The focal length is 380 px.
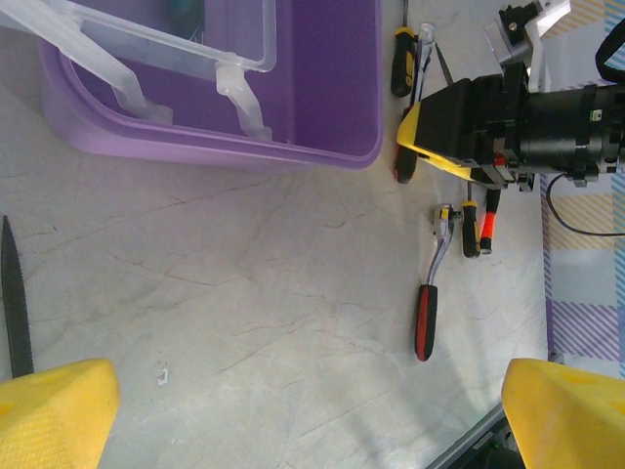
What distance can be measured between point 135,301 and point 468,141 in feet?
0.781

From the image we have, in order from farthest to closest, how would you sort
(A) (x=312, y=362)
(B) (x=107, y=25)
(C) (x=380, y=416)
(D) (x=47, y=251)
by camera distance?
(C) (x=380, y=416) → (A) (x=312, y=362) → (D) (x=47, y=251) → (B) (x=107, y=25)

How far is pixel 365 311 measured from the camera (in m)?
0.305

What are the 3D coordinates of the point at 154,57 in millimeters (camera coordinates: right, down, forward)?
(-46, -54, 116)

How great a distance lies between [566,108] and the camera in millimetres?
242

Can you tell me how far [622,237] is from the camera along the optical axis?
0.572 meters

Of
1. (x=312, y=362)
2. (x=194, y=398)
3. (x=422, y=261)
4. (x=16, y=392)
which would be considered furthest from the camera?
(x=422, y=261)

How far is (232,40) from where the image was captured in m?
0.125

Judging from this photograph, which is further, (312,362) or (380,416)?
(380,416)

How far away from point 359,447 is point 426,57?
344 millimetres

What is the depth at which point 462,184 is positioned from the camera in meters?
0.415

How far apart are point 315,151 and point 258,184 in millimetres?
76

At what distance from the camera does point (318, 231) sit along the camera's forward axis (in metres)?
0.273

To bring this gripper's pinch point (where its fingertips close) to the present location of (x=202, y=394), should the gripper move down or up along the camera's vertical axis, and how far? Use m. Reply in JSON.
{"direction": "down", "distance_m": 0.053}

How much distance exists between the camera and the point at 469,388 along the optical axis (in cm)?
41.7

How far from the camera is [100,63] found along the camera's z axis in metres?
0.105

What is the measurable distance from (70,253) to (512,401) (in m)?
0.178

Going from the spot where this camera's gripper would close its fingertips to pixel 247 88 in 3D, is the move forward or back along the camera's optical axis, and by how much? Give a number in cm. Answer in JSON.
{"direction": "forward", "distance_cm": 3.7}

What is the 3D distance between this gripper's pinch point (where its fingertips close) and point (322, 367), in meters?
0.190

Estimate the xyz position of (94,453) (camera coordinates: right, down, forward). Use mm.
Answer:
(-47, 49, 85)

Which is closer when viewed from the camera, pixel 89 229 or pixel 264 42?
pixel 264 42

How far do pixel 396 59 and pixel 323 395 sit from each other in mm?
281

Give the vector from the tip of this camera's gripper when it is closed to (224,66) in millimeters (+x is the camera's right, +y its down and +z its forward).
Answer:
(-27, -88, 26)

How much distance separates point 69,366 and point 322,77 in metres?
0.201

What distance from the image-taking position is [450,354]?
0.391 meters

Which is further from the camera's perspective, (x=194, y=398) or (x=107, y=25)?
(x=194, y=398)

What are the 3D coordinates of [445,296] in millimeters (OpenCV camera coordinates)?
(141, 62, 388)
